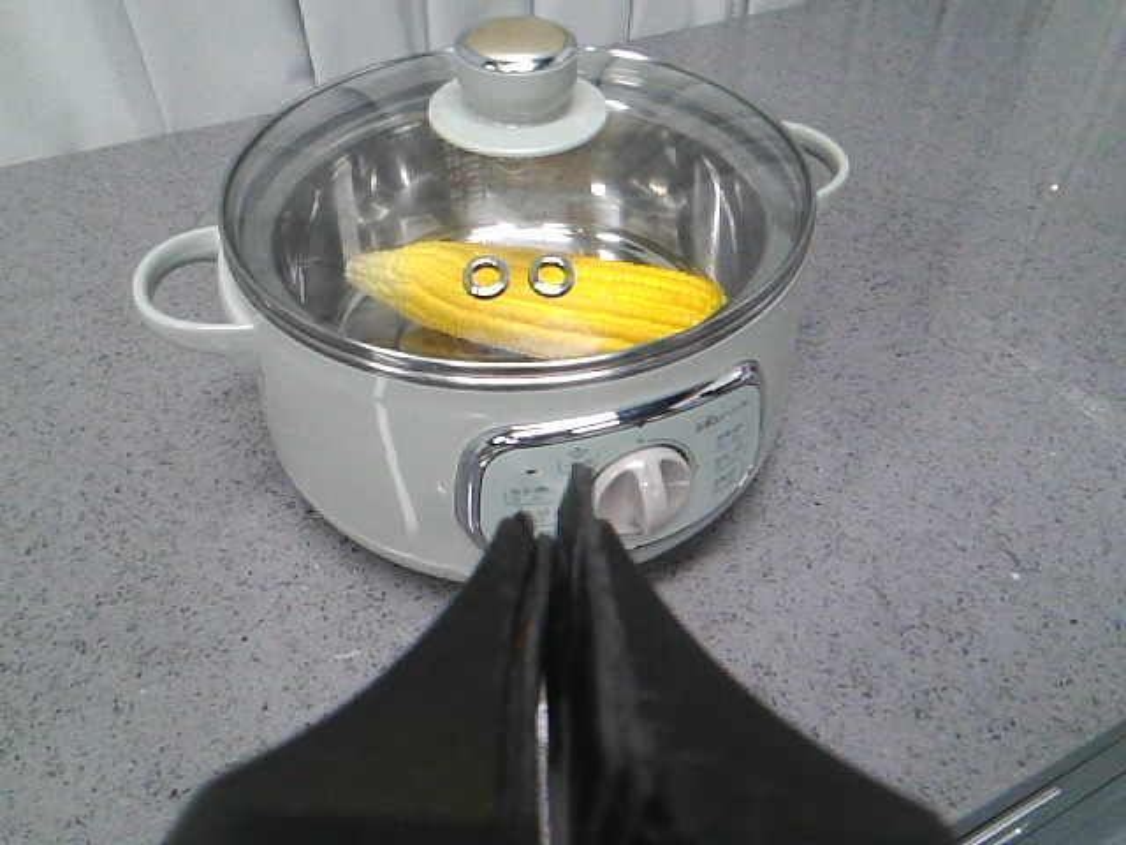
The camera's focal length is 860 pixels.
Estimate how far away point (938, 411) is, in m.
0.449
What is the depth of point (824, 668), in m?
0.348
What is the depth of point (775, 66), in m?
0.751
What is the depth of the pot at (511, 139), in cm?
33.7
